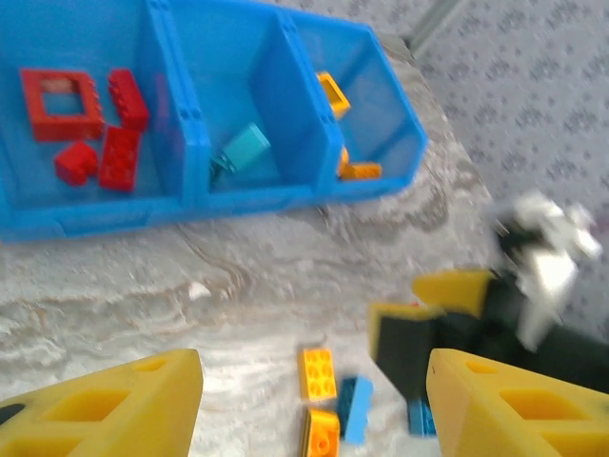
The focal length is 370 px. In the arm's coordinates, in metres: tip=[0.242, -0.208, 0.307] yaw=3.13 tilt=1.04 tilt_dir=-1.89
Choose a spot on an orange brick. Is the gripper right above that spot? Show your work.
Orange brick: at (318, 373)
Going straight down, the gripper lands at: (160, 420)
Error right in the picture ≈ 0.145 m
Error up in the picture ≈ 0.047 m
Picture right, in the arm's axes = (cos(yaw), sin(yaw)) = (cos(3.13), sin(3.13)) = (-1.000, 0.012)
Picture up, in the arm's axes = (-sin(yaw), cos(yaw)) = (-0.012, -1.000)
Move = error right · picture right + error up · picture up = 0.145 · (-1.000, 0.012) + 0.047 · (-0.012, -1.000) = (-0.146, -0.045) m
Goal = tip + move = (0.242, -0.208) + (-0.146, -0.045) = (0.096, -0.253) m
Length of the move = √((-0.146)² + (-0.045)²) = 0.153 m
Lined up (within 0.02 m)? 0.153 ≥ 0.02, so no
